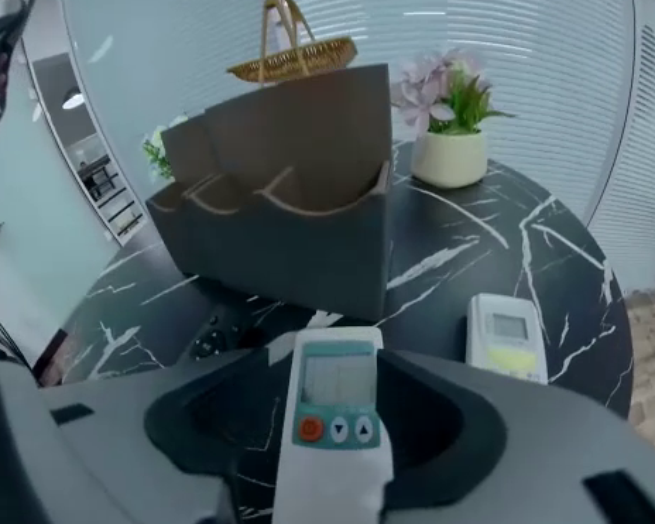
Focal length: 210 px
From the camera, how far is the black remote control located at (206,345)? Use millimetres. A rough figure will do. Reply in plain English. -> 144 mm, roughly.
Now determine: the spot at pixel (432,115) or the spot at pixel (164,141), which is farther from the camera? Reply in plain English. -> The spot at pixel (432,115) is further away.
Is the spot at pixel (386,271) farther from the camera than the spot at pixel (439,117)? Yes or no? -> no
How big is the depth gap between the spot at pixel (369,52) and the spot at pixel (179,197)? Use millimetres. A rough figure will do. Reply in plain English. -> Around 180 mm, I think.
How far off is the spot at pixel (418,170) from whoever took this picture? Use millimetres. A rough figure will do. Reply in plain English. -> Around 307 mm.
